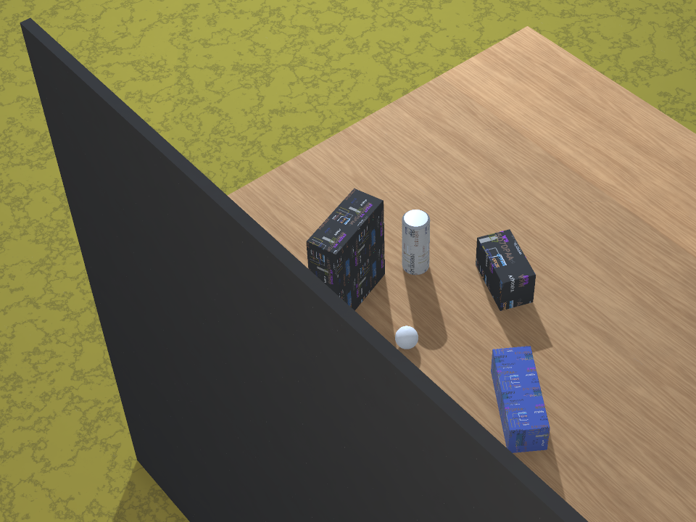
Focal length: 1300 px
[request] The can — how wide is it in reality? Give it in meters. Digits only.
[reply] 0.05
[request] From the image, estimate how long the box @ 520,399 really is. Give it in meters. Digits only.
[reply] 0.19
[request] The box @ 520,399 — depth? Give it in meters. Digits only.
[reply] 2.23
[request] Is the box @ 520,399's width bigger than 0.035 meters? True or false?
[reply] True
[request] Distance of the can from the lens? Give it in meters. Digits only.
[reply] 2.45
